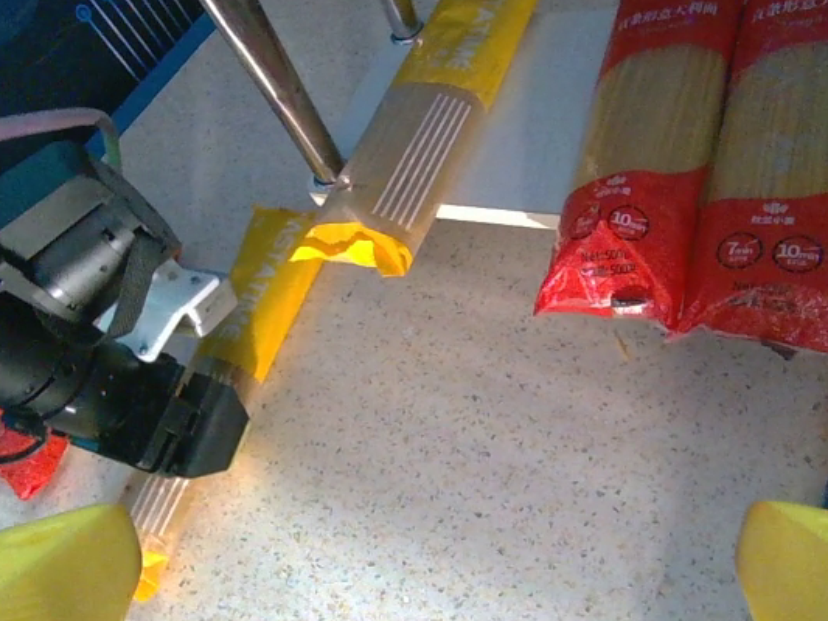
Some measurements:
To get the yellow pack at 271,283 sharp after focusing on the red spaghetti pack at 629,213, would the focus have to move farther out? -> Yes.
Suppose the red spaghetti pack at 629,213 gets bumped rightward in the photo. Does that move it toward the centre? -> No.
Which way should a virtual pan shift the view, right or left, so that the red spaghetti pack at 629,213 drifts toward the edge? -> Left.
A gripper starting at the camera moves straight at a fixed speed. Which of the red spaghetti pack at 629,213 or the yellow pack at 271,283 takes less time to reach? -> The red spaghetti pack.
